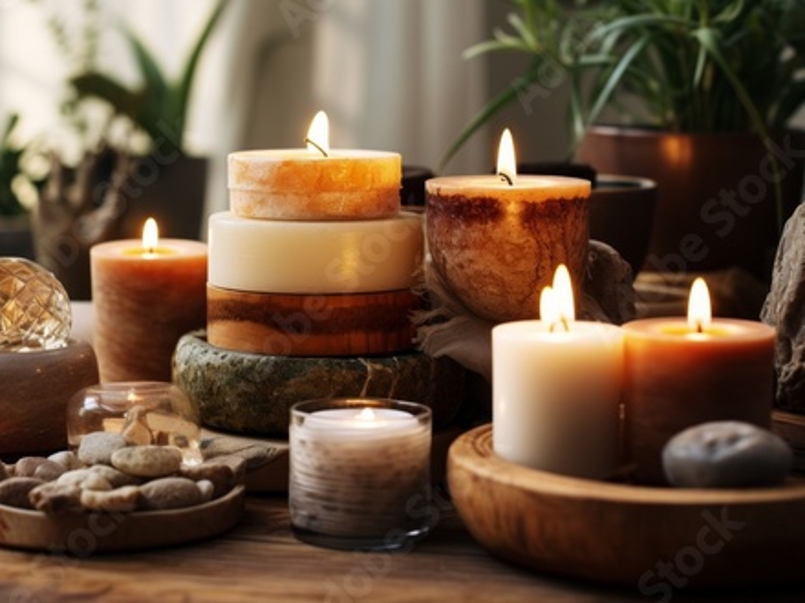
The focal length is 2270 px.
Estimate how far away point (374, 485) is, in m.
1.098
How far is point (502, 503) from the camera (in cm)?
104.8
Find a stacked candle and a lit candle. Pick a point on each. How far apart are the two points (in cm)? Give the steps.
Stacked candle: at (313, 254), depth ≈ 119.0 cm
Lit candle: at (315, 254), depth ≈ 119.0 cm
Gap across the image ≈ 0.1 cm
Depth gap = 119.0 - 119.0 = 0.0 cm
Distance = √(gap across the image² + depth gap²) = √(0.1² + 0.0²) = 0.1 cm
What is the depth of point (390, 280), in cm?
121.2
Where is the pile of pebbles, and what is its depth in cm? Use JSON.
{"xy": [103, 479], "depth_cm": 111.6}
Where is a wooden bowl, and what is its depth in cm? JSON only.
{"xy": [99, 527], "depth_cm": 109.8}
